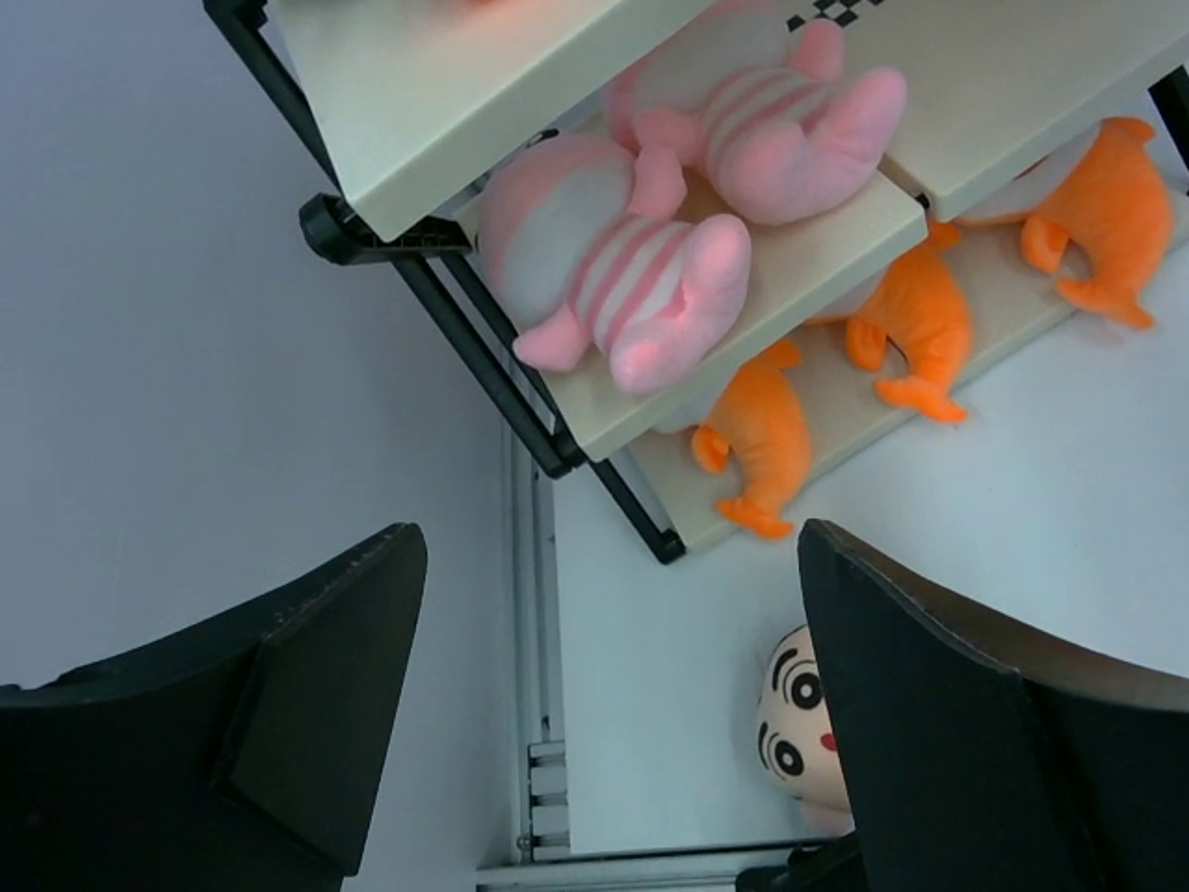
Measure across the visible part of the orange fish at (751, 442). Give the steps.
Actual span ≈ 8.9 cm
Edge pixels: (694, 451), (808, 435)
Span in the image = √((808 − 694)² + (451 − 435)²) = 115 px
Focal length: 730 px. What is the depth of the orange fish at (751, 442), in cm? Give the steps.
Distance = focal length × actual span / span in the image = 730 × 8.9 / 115 = 56.5 cm
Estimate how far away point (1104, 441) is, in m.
0.52
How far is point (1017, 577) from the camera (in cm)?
50.5
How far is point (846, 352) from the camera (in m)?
0.59
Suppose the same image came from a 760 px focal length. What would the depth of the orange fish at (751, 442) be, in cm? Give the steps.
Distance = focal length × actual span / span in the image = 760 × 8.9 / 115 = 58.8 cm
